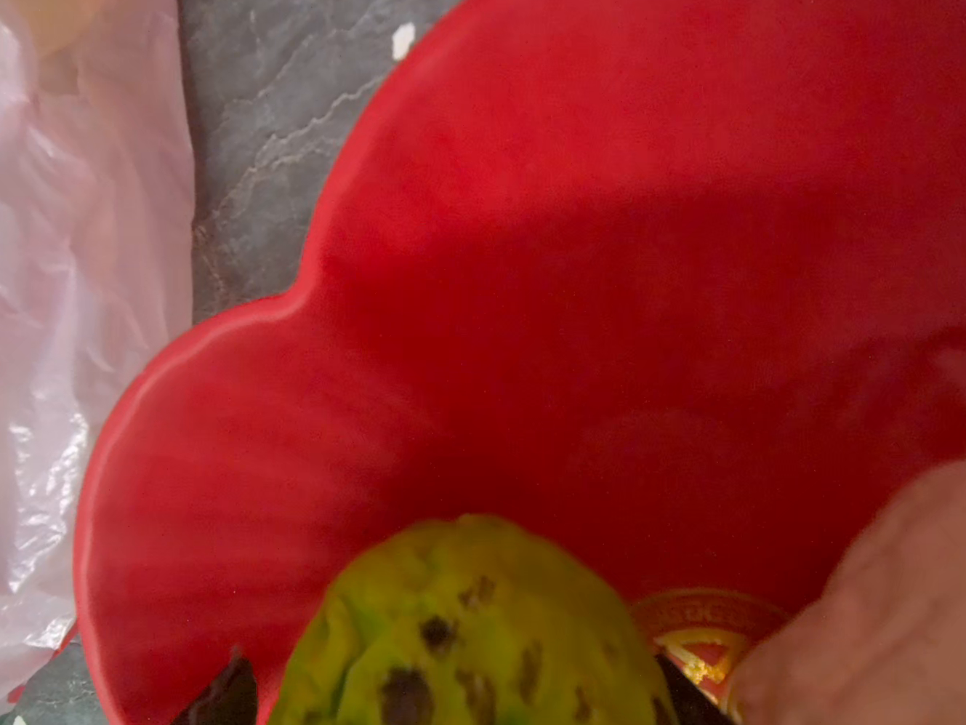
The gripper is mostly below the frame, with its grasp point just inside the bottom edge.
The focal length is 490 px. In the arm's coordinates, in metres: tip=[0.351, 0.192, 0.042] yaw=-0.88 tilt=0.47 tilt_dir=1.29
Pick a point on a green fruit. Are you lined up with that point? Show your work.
Green fruit: at (468, 706)
Going straight down, the gripper lands at: (476, 618)
Offset right in the image: about 0.012 m
Offset up in the image: about 0.017 m, after correcting for the viewing angle (in raw pixels, the point is below the landing spot)
Image right, in the arm's axes = (cos(yaw), sin(yaw)) = (cos(-0.88), sin(-0.88)) = (0.637, -0.771)
Image up, in the arm's axes = (-sin(yaw), cos(yaw)) = (0.771, 0.637)
Move = offset right * image right + offset up * image up = 0.012 * (0.637, -0.771) + 0.017 * (0.771, 0.637) = (0.021, 0.002) m
New position = tip + move = (0.351, 0.192) + (0.021, 0.002) = (0.372, 0.194) m
Length of the move = sqrt(0.021^2 + 0.002^2) = 0.021 m
Lined up (within 0.02 m)? 0.021 >= 0.02, so no
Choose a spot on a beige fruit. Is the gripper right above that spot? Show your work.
Beige fruit: at (960, 630)
Going straight down, the gripper lands at: (476, 618)
Offset right in the image: about 0.076 m
Offset up in the image: about 0.025 m, after correcting for the viewing angle (in raw pixels, the point is below the landing spot)
Image right, in the arm's axes = (cos(yaw), sin(yaw)) = (cos(-0.88), sin(-0.88)) = (0.637, -0.771)
Image up, in the arm's axes = (-sin(yaw), cos(yaw)) = (0.771, 0.637)
Move = offset right * image right + offset up * image up = 0.076 * (0.637, -0.771) + 0.025 * (0.771, 0.637) = (0.068, -0.043) m
New position = tip + move = (0.351, 0.192) + (0.068, -0.043) = (0.419, 0.149) m
Length of the move = sqrt(0.068^2 + (-0.043)^2) = 0.080 m
Lined up (within 0.02 m)? 0.080 >= 0.02, so no
